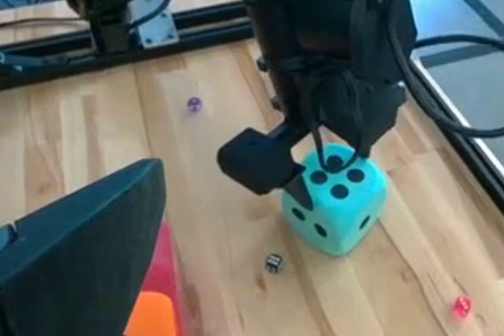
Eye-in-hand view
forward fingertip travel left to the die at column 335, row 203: 315 mm
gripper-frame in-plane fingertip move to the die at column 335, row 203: right by 10 mm, down by 203 mm
